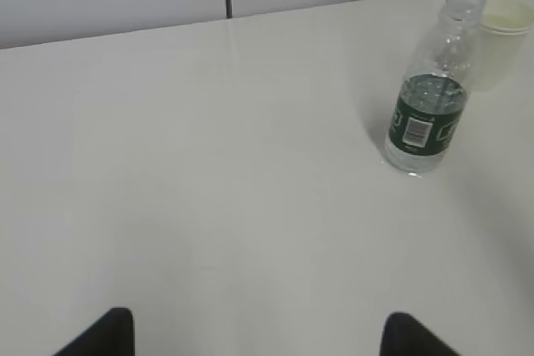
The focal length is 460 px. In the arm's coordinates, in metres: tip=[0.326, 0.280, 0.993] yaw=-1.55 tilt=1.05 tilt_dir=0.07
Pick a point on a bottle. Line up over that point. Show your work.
Bottle: at (428, 108)
Going straight down, the gripper lands: below the image
Gap right in the image ~ 0.141 m
Gap up in the image ~ 0.285 m
Image right, in the arm's axes = (cos(yaw), sin(yaw)) = (cos(-1.55), sin(-1.55)) = (0.021, -1.000)
Image up, in the arm's axes = (-sin(yaw), cos(yaw)) = (1.000, 0.021)
Move = gap right * image right + gap up * image up = 0.141 * (0.021, -1.000) + 0.285 * (1.000, 0.021) = (0.288, -0.135) m
Goal = tip + move = (0.326, 0.280) + (0.288, -0.135) = (0.614, 0.145) m
Distance to move = sqrt(0.288**2 + (-0.135)**2) = 0.318 m
Already lined up (within 0.02 m)? 0.318 >= 0.02, so no
